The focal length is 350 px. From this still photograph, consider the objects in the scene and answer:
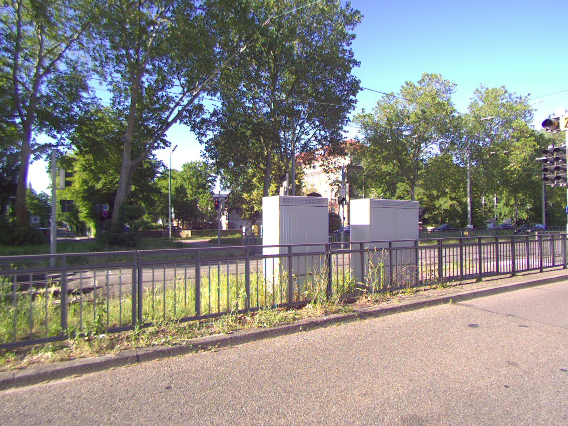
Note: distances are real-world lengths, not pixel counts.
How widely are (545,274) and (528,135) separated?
137 feet

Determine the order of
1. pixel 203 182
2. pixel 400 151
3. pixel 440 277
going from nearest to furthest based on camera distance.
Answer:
pixel 440 277, pixel 400 151, pixel 203 182

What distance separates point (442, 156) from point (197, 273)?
48.9 m

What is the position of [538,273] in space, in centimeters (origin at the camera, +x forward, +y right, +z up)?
(844, 598, -138)

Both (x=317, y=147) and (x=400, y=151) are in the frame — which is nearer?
(x=317, y=147)

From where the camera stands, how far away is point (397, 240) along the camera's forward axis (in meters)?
6.87

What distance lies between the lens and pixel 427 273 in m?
7.51

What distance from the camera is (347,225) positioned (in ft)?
22.4

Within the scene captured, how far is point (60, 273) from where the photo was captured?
30.6ft

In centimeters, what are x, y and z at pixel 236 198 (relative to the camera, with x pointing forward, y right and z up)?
(5541, -756, 220)

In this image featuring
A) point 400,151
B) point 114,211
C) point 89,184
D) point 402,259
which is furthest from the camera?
point 89,184

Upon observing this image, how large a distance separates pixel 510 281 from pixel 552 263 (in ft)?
13.2

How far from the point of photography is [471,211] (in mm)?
44280

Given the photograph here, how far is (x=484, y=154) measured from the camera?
156 ft

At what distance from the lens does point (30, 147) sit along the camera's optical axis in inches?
802

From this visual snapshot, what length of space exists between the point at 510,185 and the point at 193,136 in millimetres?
49838

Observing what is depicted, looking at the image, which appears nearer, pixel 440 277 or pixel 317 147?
pixel 440 277

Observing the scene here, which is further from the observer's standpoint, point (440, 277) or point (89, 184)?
point (89, 184)

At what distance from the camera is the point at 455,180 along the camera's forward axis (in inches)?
2050

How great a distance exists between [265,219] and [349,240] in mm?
1964

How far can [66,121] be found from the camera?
2107cm

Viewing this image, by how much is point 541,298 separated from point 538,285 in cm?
145

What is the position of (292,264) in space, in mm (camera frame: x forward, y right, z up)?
(5500, 128, -783)
